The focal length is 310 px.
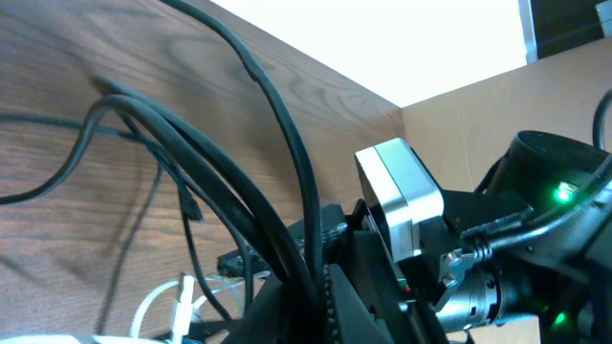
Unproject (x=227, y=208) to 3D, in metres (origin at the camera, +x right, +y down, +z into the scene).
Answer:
(-0.022, 0.010, 0.085)

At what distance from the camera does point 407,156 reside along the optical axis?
5.26 inches

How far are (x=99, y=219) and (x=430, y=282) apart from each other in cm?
29.6

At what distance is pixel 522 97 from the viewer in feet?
2.656

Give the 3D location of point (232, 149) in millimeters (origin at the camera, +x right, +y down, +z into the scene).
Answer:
(-106, -32, 438)

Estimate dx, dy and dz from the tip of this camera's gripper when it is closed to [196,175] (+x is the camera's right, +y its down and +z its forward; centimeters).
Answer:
(-2.9, -3.3, -1.2)

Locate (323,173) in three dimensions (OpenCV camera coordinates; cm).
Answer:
(3.0, 0.2, 60.4)

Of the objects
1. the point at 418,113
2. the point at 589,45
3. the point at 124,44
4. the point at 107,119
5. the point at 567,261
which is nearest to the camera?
the point at 567,261

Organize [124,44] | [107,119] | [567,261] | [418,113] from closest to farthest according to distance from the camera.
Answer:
[567,261]
[107,119]
[124,44]
[418,113]

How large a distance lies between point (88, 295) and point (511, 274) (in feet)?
1.094

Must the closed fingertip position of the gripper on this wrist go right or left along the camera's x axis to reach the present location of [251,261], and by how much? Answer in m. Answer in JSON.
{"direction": "left", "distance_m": 0.033}

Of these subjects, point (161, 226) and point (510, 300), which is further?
point (161, 226)

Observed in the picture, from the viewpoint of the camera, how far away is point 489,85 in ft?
2.829

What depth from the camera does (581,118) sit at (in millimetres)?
731

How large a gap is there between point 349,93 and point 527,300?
64.0 centimetres

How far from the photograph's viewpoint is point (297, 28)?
0.554 m

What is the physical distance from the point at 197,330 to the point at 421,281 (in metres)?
0.279

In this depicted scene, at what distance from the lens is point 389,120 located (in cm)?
92.8

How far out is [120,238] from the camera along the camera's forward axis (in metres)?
0.304

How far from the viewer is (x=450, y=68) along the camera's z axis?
2.564 feet

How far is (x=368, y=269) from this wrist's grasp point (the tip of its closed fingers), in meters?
0.076

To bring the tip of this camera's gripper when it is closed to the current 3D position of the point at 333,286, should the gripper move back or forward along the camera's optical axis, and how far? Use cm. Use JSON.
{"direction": "back", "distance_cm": 1.8}

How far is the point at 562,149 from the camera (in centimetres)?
17.3

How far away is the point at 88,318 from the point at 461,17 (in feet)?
2.335

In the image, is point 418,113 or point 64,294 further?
point 418,113

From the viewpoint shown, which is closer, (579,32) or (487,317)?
(487,317)

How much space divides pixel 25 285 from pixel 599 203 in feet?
1.276
